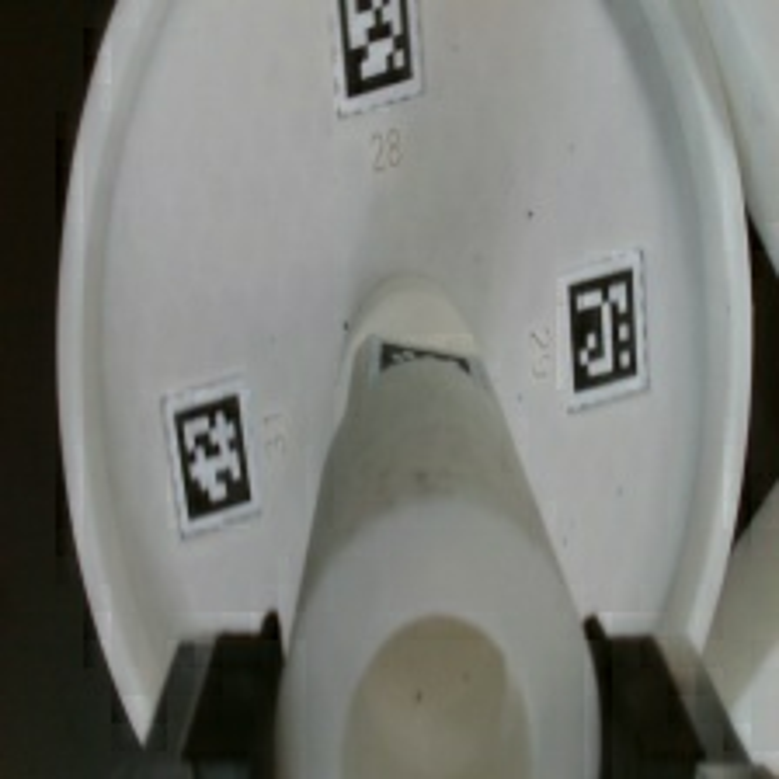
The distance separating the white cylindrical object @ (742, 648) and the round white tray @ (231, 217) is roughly 169mm.
